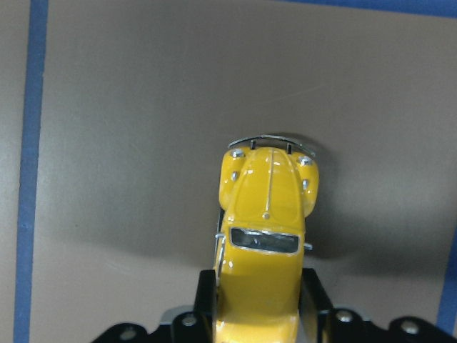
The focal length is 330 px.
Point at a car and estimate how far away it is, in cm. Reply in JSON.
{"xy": [265, 235], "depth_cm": 14.1}
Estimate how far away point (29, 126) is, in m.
0.18
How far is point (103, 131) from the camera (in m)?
0.18
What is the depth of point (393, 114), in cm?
17.4
